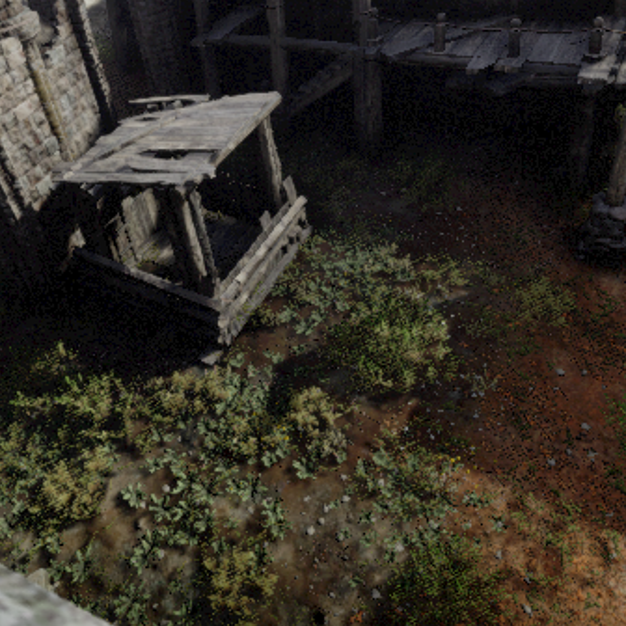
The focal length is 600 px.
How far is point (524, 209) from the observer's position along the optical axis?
505 inches

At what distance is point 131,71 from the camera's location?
19.5 meters

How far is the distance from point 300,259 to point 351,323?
2.01 metres

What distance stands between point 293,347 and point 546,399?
4114 mm

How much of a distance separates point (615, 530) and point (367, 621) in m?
3.41

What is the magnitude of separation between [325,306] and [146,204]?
4.64 m

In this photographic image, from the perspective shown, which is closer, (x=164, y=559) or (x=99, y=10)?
(x=164, y=559)

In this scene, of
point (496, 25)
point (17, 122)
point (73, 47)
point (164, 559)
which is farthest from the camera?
point (496, 25)

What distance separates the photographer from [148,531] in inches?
340

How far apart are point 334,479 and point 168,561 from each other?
2.51m

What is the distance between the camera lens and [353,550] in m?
8.41

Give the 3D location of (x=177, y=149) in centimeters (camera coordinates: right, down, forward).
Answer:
(-223, -269, 937)

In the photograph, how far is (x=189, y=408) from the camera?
10.0 metres

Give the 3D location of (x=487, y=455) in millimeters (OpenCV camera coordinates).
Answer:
(2478, 1977, 9188)

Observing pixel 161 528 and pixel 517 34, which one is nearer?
pixel 161 528

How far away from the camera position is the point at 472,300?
11.3 metres

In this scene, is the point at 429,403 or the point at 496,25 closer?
the point at 429,403

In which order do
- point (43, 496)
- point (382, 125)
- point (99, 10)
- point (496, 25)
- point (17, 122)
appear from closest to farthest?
point (43, 496), point (17, 122), point (496, 25), point (382, 125), point (99, 10)

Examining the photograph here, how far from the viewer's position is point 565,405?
9716 mm

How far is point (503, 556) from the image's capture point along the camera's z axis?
827 centimetres

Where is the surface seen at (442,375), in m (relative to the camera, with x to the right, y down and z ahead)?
(2.08, 0.95, 10.17)

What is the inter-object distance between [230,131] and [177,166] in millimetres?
1204

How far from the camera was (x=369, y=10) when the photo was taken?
1260cm
